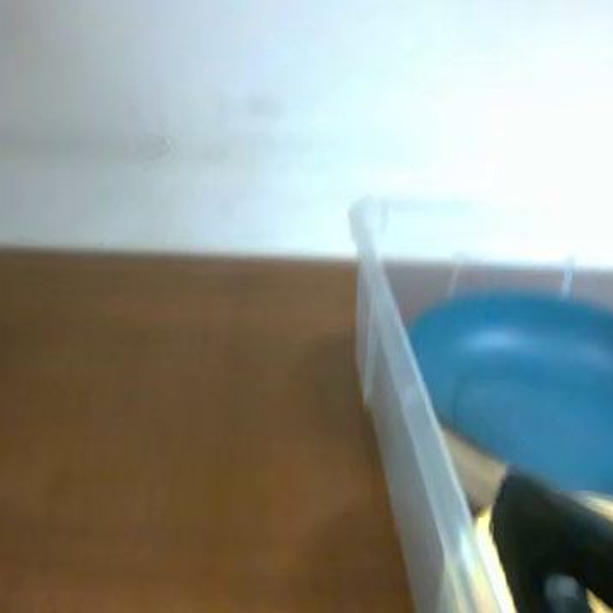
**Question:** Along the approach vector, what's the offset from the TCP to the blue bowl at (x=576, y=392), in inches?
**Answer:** 10.2

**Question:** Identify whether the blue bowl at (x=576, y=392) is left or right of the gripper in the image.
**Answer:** right

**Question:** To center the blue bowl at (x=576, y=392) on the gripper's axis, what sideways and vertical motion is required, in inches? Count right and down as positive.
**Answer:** (9.7, 6.2)

